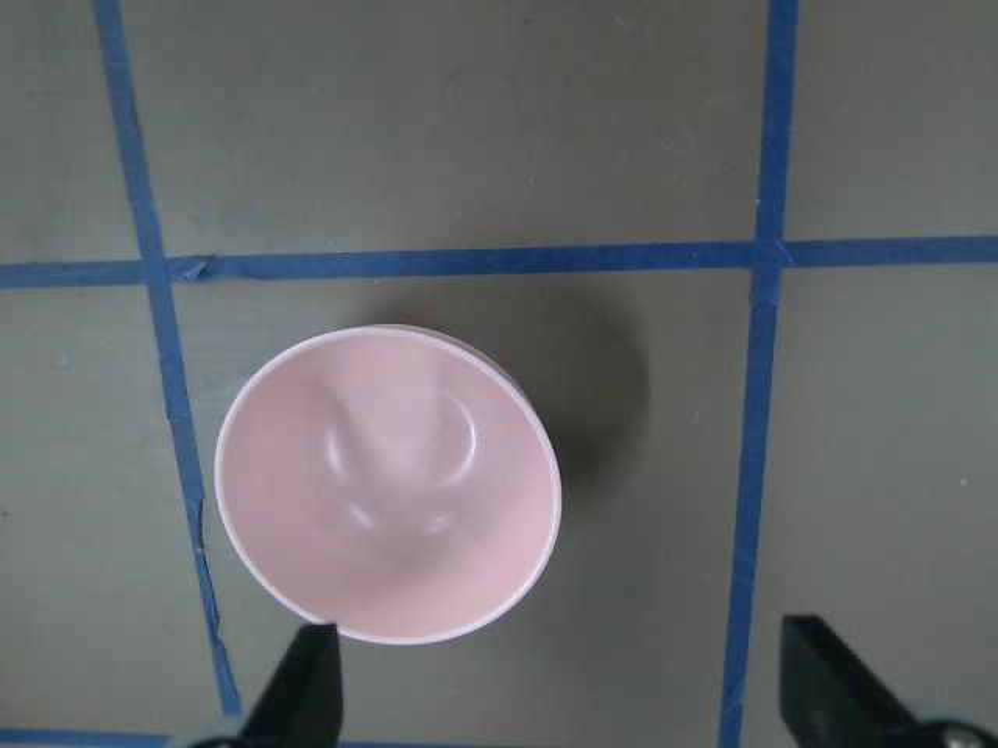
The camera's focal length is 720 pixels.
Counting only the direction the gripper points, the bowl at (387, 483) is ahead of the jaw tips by 5 inches.
